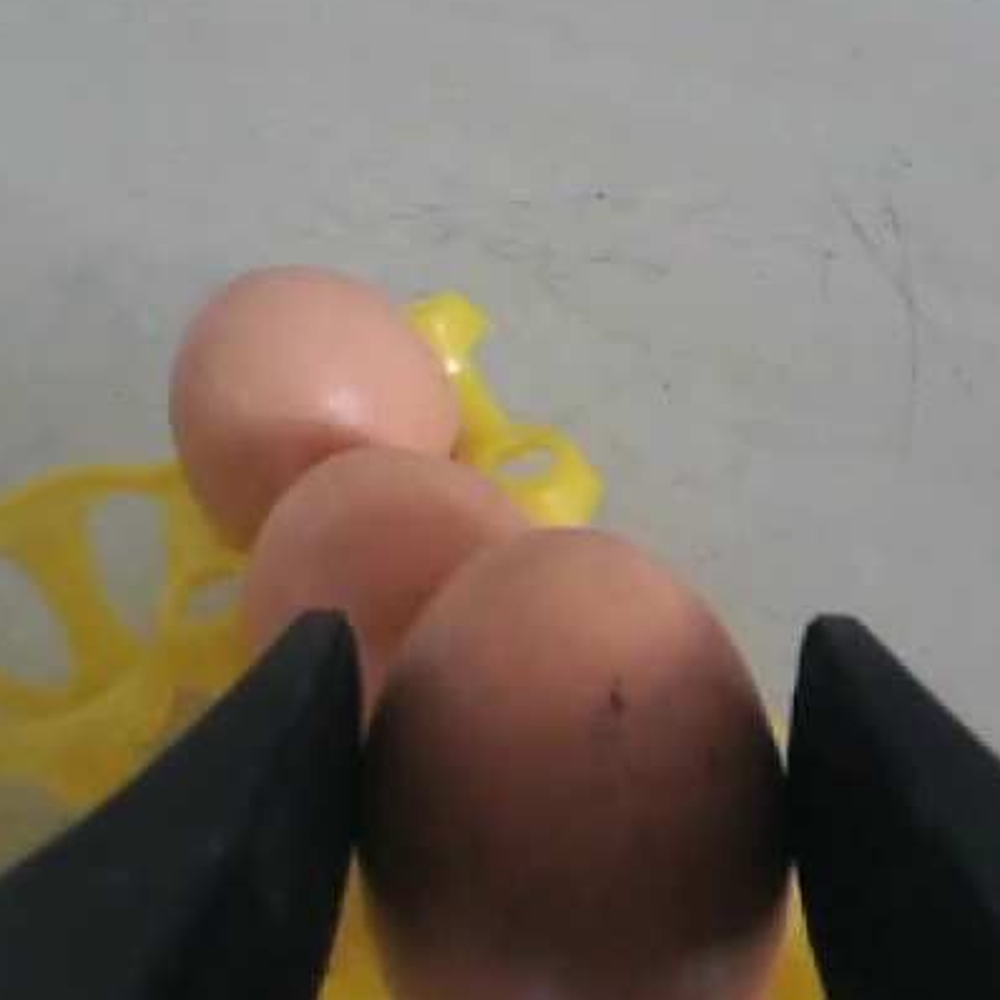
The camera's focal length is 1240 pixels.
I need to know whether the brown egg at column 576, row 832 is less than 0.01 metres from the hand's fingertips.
no

